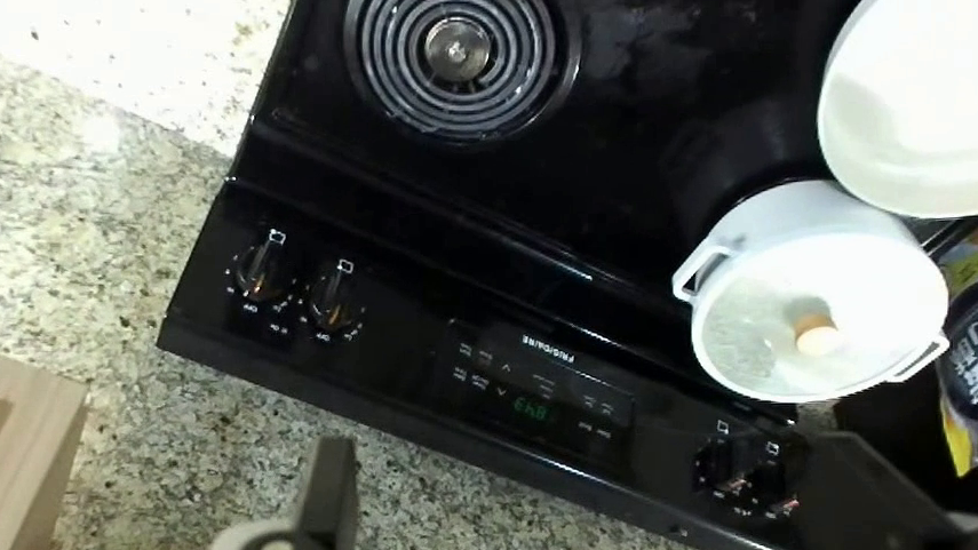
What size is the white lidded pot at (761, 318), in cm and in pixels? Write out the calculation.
Actual size: about 25.7 cm
Edge pixels: (778, 185), (844, 395)
Size in pixels = sqrt((844 - 778)^2 + (395 - 185)^2) = 220 px
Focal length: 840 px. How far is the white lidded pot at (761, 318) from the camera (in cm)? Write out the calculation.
Distance from the camera = focal length * actual size / size in pixels = 840 * 25.7 / 220 = 98.1 cm
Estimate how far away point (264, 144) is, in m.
0.931
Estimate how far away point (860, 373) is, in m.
0.944
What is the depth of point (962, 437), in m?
1.018
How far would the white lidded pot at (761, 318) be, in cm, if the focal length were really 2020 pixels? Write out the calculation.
Distance from the camera = focal length * actual size / size in pixels = 2020 * 25.7 / 220 = 236.0 cm
